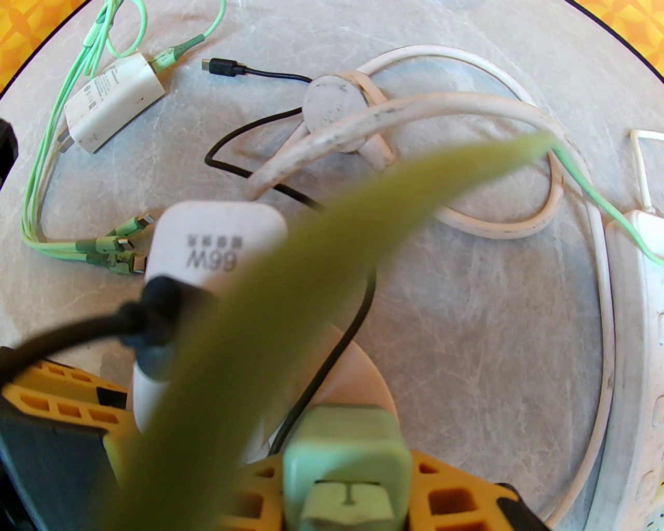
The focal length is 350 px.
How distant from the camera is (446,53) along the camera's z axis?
0.171m

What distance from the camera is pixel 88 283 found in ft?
0.473

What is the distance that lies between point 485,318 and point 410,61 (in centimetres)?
15.3

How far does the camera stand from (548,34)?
190mm

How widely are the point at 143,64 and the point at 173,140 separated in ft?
0.186

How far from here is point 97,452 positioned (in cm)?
6.3

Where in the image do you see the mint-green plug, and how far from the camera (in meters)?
(342, 461), 0.061 meters

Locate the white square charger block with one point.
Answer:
(218,233)

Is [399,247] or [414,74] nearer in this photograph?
[399,247]

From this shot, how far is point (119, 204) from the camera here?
0.500 feet

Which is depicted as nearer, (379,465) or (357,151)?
(379,465)

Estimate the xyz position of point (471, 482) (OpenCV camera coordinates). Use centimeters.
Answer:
(3.3, 4.8, 6.8)

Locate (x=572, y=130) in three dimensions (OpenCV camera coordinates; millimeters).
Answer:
(156, -99, 166)

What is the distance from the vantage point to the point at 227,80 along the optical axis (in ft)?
0.551

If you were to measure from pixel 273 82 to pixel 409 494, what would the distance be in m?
0.195

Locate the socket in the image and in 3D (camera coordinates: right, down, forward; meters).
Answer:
[370, 387], at (0.011, 0.030, 0.098)

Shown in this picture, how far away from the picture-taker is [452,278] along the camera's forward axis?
0.146 metres

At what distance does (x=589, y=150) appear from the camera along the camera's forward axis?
0.537ft

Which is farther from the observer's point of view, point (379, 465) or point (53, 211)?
point (53, 211)

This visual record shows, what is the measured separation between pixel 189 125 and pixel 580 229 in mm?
222
